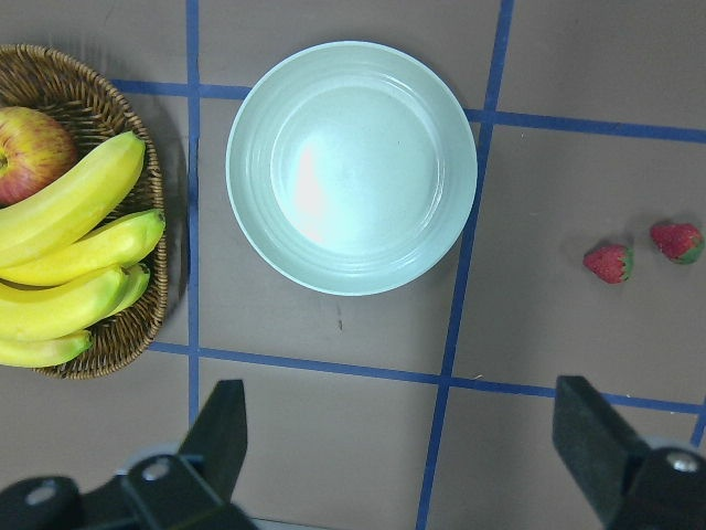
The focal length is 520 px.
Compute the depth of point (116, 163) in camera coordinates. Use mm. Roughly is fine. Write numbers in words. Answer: Three hundred seventy-eight millimetres
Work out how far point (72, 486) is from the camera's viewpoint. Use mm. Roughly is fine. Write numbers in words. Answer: Ninety-six millimetres
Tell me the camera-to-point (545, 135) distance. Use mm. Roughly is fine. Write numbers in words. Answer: Four hundred ten millimetres
